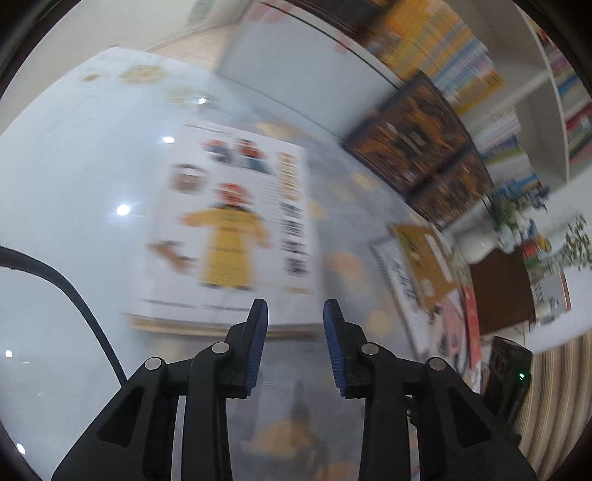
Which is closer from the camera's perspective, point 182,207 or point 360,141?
point 182,207

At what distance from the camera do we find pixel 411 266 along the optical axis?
0.352 metres

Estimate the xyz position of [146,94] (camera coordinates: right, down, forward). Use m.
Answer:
(-0.208, -0.217, 0.219)

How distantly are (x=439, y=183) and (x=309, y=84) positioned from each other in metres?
0.361

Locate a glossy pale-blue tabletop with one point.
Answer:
[74,177]

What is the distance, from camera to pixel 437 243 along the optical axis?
18.52 inches

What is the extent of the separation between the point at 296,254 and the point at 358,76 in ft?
1.126

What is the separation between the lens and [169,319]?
144mm

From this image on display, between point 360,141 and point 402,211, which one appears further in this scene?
point 402,211

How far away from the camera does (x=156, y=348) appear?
0.444 feet

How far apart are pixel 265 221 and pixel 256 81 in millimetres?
309

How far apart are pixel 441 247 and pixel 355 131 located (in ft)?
1.125

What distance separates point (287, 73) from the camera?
0.321 metres

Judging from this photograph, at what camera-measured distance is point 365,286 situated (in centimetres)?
28.3

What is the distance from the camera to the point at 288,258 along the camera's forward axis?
21.0 centimetres

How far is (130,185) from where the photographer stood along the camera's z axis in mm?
172

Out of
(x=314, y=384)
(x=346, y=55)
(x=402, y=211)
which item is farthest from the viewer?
(x=402, y=211)

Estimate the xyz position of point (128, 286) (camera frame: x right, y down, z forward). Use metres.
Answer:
(-0.128, 0.031, 0.143)
